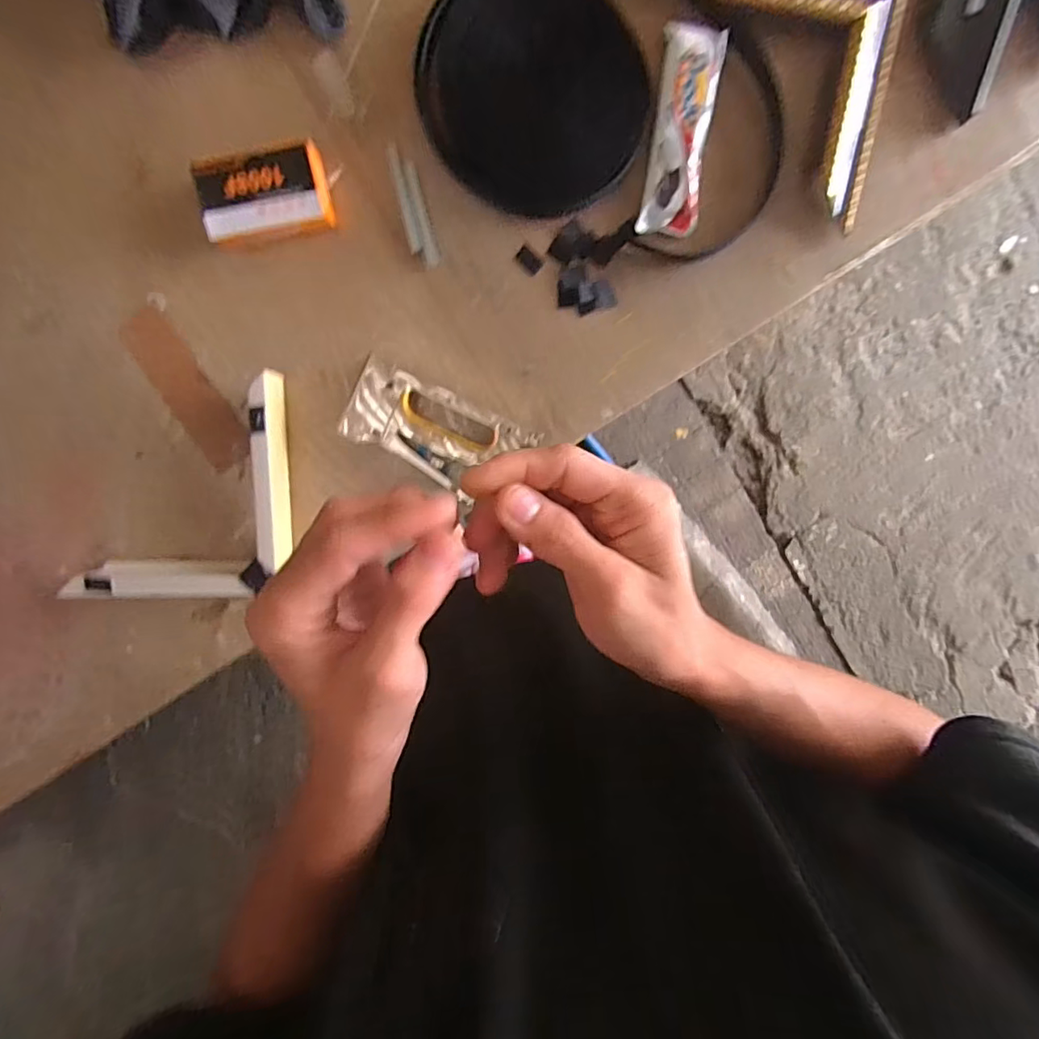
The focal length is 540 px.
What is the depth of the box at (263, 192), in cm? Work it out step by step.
Edges: (199, 209), (327, 181)
Real size ≈ 11.7 cm
Size in the image = √((327 - 199)² + (209 - 181)²) = 131 px
Distance = focal length × real size / size in the image = 540 × 11.7 / 131 = 48.2 cm
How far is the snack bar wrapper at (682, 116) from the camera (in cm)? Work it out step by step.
Edges: (698, 24), (665, 236)
Real size ≈ 18.7 cm
Size in the image = √((698 - 665)² + (236 - 24)²) = 215 px
Distance = focal length × real size / size in the image = 540 × 18.7 / 215 = 47.0 cm
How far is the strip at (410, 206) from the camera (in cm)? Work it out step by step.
Edges: (396, 146), (427, 267)
Real size ≈ 11.3 cm
Size in the image = √((427 - 396)² + (267 - 146)²) = 125 px
Distance = focal length × real size / size in the image = 540 × 11.3 / 125 = 48.8 cm
